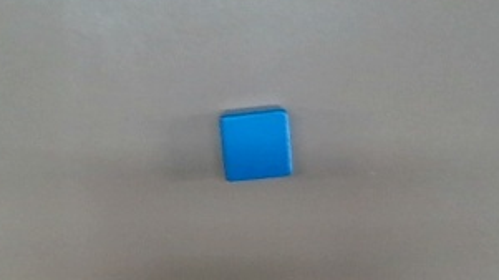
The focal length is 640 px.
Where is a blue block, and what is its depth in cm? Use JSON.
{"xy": [256, 135], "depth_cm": 47.3}
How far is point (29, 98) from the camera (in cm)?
51.3
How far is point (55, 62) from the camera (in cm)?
50.6
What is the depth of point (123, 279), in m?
0.552
